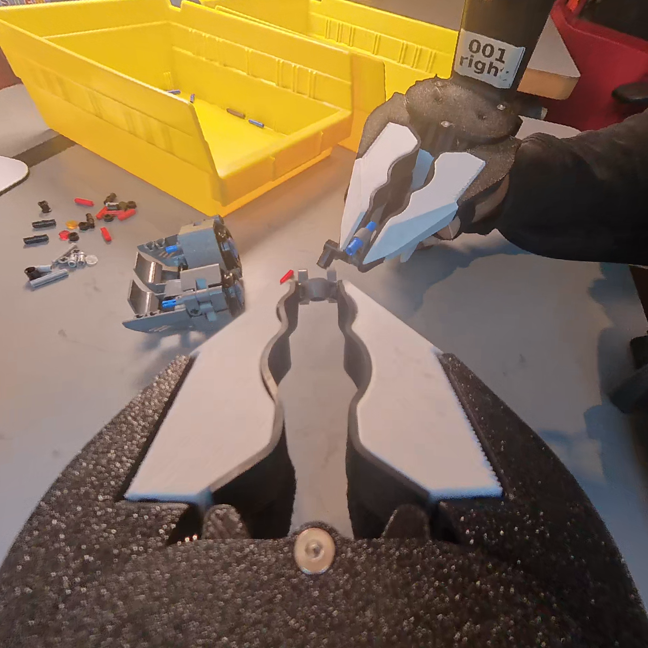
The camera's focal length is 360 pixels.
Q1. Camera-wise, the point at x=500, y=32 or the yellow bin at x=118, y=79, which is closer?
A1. the point at x=500, y=32

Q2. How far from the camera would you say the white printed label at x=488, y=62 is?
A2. 22.2 cm

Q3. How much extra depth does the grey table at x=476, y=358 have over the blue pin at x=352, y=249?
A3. 7.8 cm

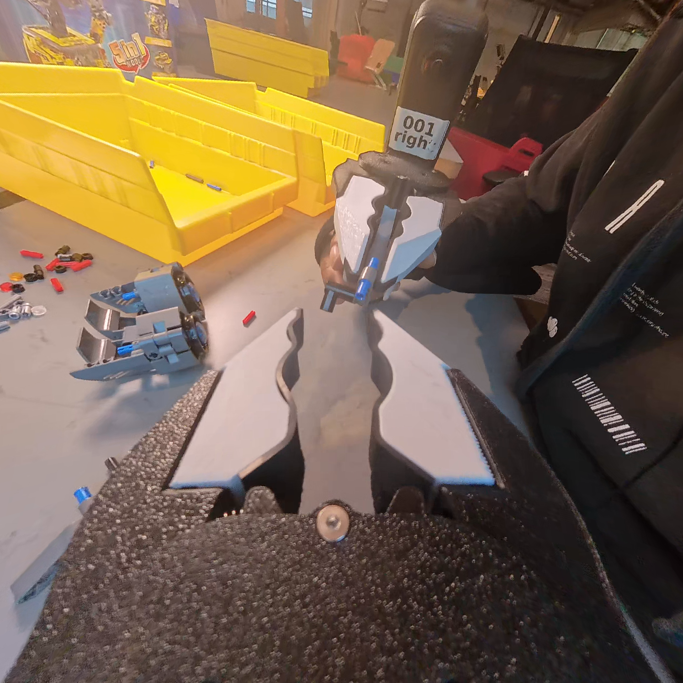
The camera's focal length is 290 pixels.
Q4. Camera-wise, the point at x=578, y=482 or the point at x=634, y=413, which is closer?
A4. the point at x=634, y=413

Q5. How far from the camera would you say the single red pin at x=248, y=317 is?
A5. 25.2 cm

